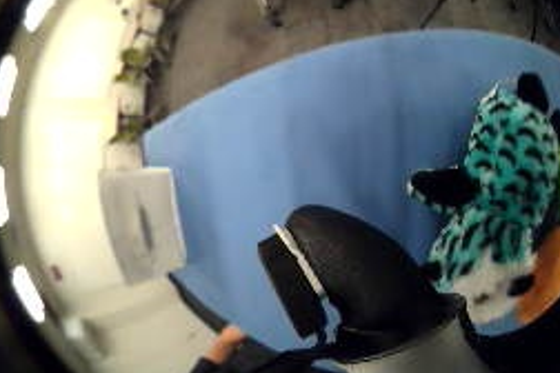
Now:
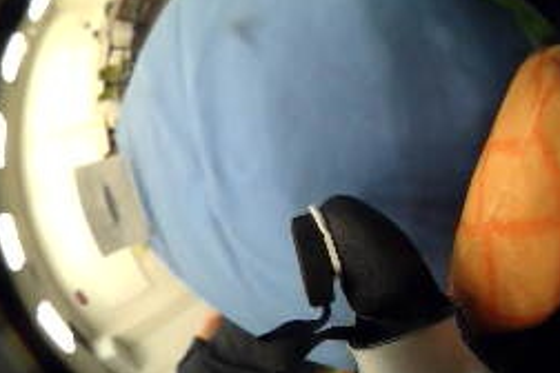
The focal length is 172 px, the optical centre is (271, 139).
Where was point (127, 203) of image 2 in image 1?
[166, 228]
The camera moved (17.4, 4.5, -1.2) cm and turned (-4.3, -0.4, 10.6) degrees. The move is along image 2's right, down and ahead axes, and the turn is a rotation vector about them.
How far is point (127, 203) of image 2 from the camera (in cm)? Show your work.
Match in image 1: (166, 228)
Lens distortion: too large to triangulate
Depth by eye ~ 33.0 cm
